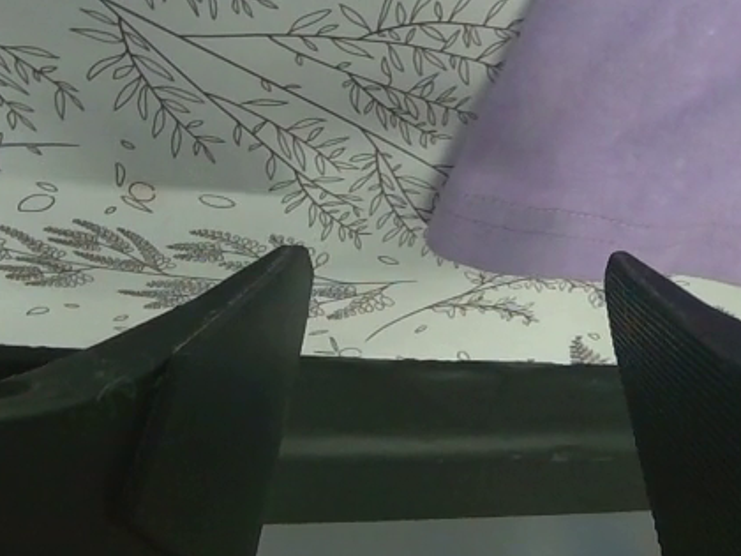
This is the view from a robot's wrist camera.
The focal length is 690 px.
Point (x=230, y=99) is 0.000m above the work surface.
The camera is 0.123m above the work surface.
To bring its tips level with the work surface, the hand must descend 0.027m.
